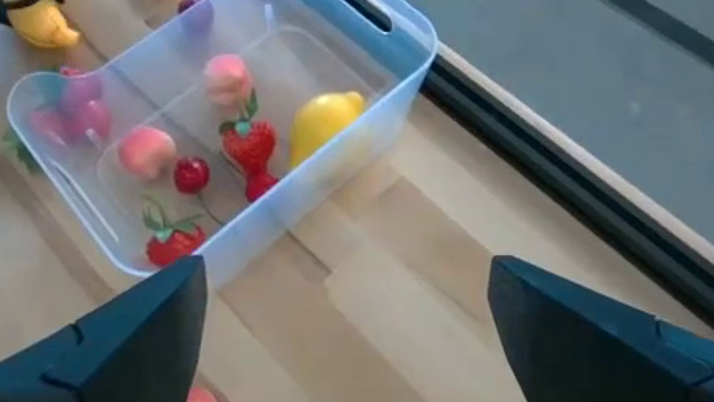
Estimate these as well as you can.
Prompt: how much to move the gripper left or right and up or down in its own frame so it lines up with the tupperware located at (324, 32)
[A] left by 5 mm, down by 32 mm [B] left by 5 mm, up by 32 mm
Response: B

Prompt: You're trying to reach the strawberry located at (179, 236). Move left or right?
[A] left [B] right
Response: A

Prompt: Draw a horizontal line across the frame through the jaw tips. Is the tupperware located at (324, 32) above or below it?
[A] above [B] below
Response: A

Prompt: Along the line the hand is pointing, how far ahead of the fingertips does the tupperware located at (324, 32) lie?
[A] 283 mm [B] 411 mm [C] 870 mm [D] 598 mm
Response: A

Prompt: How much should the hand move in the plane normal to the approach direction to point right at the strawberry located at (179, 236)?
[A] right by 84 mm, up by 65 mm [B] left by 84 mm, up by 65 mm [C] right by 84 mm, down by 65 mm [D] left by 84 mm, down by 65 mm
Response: D

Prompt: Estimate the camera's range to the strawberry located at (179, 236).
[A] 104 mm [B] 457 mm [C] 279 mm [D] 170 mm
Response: C

